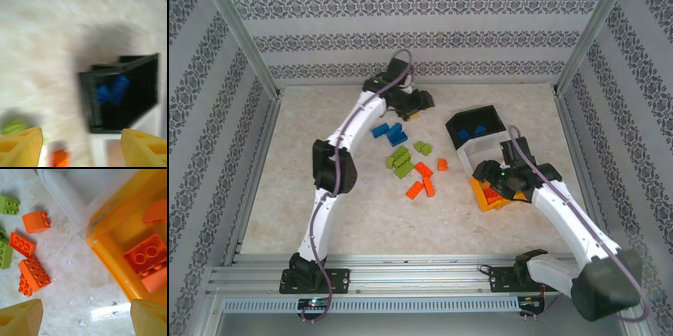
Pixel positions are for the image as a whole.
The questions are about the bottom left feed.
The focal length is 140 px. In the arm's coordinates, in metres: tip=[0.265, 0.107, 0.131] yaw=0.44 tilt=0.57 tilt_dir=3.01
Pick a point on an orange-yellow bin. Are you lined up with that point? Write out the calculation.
Orange-yellow bin: at (113, 256)
Where the gripper would land: (118, 274)
Error right in the picture ≈ -0.007 m
Error up in the picture ≈ 0.021 m
Picture right, in the arm's axes = (cos(yaw), sin(yaw)) = (cos(0.44), sin(0.44)) = (0.905, 0.426)
Picture up, in the arm's axes = (-sin(yaw), cos(yaw)) = (-0.426, 0.905)
Move = error right * picture right + error up * picture up = -0.007 * (0.905, 0.426) + 0.021 * (-0.426, 0.905) = (-0.015, 0.016) m
New position = tip + move = (0.265, 0.107) + (-0.015, 0.016) = (0.250, 0.123) m
Length of the move = sqrt((-0.015)^2 + 0.016^2) = 0.022 m
Lined up (within 0.02 m)? 0.022 >= 0.02, so no
